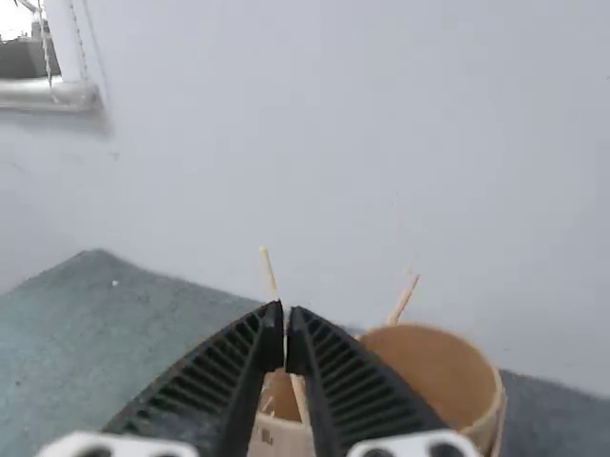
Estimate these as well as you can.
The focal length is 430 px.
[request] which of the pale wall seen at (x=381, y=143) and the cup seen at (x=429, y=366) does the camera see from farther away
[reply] The pale wall is more distant.
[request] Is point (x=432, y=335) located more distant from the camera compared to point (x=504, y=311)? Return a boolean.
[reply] False
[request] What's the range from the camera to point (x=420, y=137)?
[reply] 36.8cm or so.
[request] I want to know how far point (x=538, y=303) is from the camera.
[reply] It's 39.7cm away.
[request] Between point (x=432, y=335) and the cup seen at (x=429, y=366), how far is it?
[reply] Estimated: 2.1cm.
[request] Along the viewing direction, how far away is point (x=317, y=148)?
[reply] 41.4cm, roughly.
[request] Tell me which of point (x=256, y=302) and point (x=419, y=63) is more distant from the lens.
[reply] Point (x=256, y=302) is farther.
